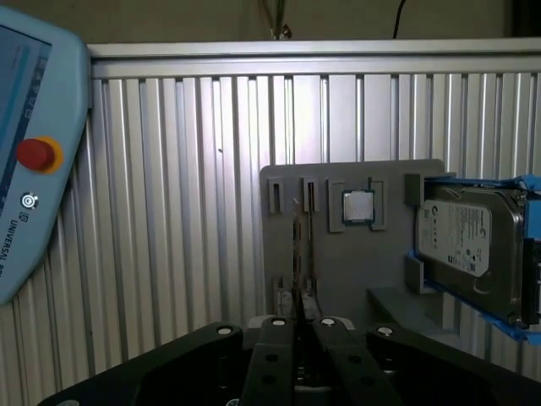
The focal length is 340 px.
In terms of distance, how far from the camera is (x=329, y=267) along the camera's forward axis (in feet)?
1.23

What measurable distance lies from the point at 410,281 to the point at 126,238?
0.32 metres

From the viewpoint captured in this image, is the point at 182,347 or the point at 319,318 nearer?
the point at 182,347

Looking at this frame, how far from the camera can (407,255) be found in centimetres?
37.4

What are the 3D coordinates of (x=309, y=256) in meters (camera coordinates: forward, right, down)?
(0.372, 0.043, 0.055)

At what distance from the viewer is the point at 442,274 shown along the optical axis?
12.56 inches

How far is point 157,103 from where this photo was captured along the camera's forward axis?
0.36 m

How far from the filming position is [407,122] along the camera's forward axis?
1.212 feet

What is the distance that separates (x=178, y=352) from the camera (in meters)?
0.09

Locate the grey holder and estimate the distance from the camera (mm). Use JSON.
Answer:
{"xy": [338, 280], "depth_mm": 377}

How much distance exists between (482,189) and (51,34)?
0.41 metres

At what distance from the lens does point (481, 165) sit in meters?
0.38

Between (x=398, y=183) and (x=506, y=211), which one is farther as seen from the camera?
(x=398, y=183)

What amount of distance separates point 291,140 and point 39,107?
0.839 feet

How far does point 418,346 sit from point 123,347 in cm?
38.2

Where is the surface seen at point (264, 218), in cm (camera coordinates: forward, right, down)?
(36.9, -0.8, 1.3)

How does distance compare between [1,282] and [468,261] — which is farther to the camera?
[1,282]

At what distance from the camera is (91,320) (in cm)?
38.2
